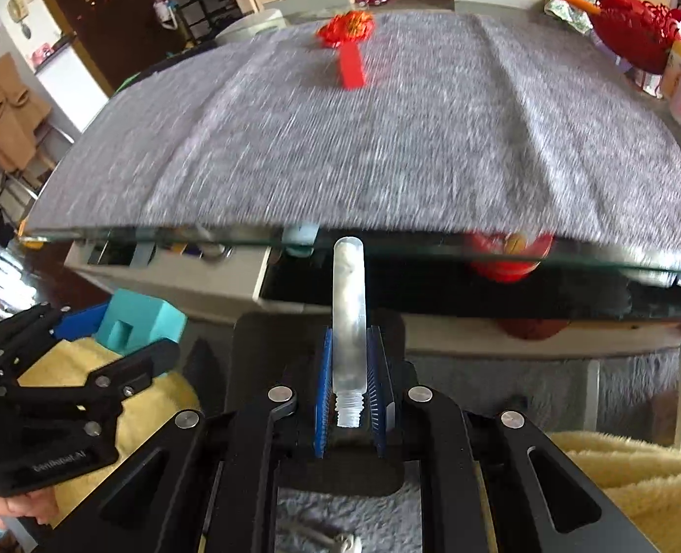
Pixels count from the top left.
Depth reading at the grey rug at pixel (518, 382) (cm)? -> The picture puts the grey rug at pixel (518, 382) at a depth of 43.1 cm.
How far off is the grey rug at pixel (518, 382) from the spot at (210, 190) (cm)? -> The straight-line distance between the spot at (210, 190) and the grey rug at pixel (518, 382) is 52.1 cm.
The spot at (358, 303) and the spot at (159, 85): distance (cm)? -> distance from the spot at (358, 303) to the spot at (159, 85) is roughly 55.8 cm
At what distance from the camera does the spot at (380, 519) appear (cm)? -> The spot at (380, 519) lies at roughly 38.6 cm from the camera.
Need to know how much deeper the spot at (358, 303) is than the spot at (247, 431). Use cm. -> Relative to the camera, the spot at (358, 303) is deeper than the spot at (247, 431) by 7.1 cm.
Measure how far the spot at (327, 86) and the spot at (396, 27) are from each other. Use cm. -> The distance of the spot at (327, 86) from the spot at (396, 27) is about 17.4 cm.
